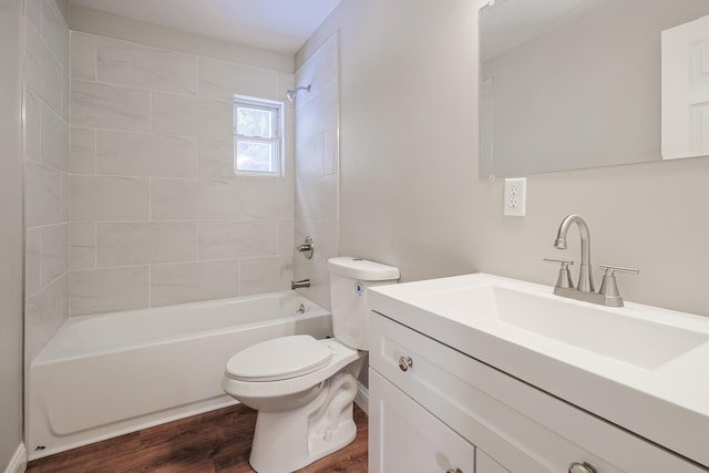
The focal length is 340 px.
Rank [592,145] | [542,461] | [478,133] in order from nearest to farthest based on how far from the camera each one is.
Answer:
[542,461] < [592,145] < [478,133]

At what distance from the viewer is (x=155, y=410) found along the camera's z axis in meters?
1.77

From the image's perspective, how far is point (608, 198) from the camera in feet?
2.93

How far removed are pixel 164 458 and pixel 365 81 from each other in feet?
6.97

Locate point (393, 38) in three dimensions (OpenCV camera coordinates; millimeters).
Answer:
(192, -967, 1647)

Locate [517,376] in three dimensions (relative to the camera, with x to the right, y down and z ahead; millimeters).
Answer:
(286, 244, 591)

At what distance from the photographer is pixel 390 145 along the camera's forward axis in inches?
66.9

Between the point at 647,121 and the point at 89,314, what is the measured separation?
9.56ft

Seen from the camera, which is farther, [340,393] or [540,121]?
[340,393]

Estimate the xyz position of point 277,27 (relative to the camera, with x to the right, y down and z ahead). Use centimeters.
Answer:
(-54, -147, 237)

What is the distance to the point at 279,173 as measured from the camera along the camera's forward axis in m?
2.82

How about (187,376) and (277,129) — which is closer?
(187,376)

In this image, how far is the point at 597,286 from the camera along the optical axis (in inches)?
36.0

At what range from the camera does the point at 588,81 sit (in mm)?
923

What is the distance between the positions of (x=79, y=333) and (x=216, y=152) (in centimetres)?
146

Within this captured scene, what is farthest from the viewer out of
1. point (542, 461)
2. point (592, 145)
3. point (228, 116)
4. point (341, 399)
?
point (228, 116)

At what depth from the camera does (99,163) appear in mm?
2203

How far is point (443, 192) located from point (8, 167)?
1.73 metres

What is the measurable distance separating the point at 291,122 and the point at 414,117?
156 centimetres

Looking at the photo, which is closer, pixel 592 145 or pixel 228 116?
pixel 592 145

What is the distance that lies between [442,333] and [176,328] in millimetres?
2220

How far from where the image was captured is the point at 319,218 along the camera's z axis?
2418 mm

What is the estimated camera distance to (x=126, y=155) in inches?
89.6
